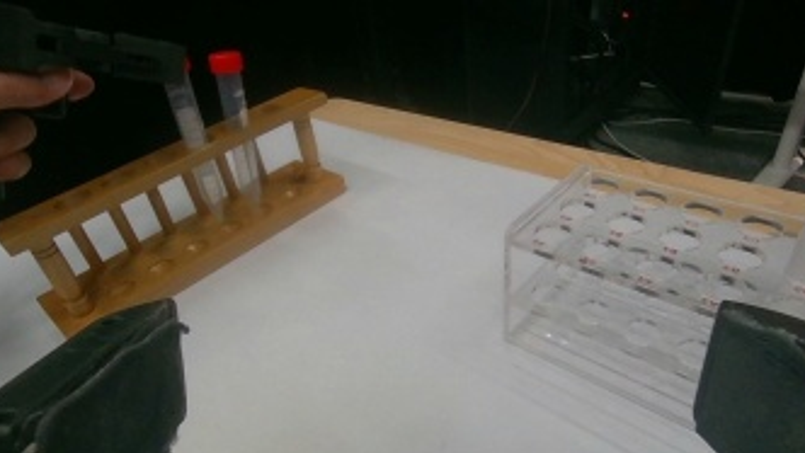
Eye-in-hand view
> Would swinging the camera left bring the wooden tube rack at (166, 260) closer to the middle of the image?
yes
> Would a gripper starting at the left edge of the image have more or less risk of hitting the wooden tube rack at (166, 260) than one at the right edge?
more
